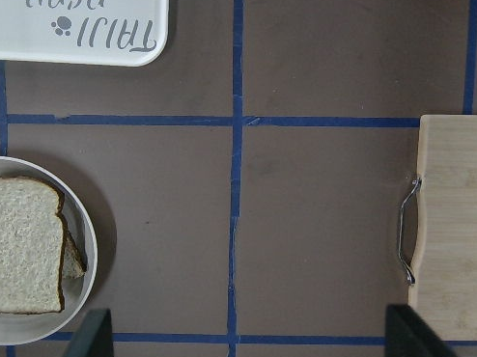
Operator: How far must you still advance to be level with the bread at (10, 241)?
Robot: Close to 10.9 in.
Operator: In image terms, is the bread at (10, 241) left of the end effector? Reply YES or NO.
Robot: YES
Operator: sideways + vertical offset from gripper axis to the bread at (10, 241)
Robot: The gripper should go 8.4 in left and 2.1 in down.
